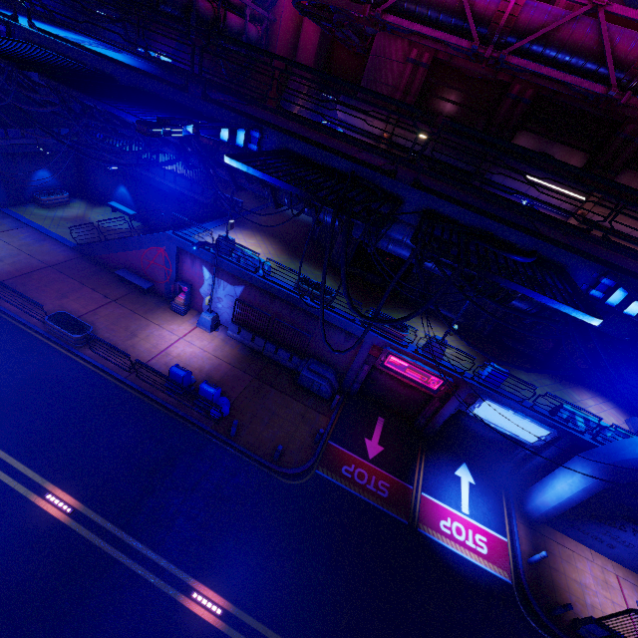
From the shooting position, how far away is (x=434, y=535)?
14.2 meters

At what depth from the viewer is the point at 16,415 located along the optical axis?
13.0 metres

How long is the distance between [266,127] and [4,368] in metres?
16.3

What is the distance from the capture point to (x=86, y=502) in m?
11.5

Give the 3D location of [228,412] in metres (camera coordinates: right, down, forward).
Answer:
(-4.37, 4.52, 15.46)

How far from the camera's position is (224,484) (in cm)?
1332

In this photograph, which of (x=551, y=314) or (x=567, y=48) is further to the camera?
(x=567, y=48)

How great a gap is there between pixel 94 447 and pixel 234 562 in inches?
285

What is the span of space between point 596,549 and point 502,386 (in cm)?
882

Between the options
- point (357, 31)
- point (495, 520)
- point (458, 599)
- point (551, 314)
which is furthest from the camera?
point (357, 31)

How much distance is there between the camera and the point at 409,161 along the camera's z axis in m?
9.71

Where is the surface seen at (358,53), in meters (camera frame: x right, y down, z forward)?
(3.23, -21.80, 26.17)

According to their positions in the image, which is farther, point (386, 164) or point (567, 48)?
point (567, 48)

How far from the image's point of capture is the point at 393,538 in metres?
13.6

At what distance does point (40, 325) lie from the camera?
16.5 metres

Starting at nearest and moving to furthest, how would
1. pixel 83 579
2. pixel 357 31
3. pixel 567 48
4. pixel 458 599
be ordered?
pixel 83 579
pixel 567 48
pixel 458 599
pixel 357 31

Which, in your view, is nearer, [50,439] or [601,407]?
[50,439]

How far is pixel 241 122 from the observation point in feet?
23.5

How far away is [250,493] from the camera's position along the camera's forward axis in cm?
1334

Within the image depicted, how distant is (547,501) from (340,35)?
95.6ft

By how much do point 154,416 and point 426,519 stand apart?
13.4 meters

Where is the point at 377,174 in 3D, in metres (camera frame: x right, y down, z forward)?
(1.22, -3.01, 6.66)

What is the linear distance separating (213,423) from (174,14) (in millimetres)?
20930
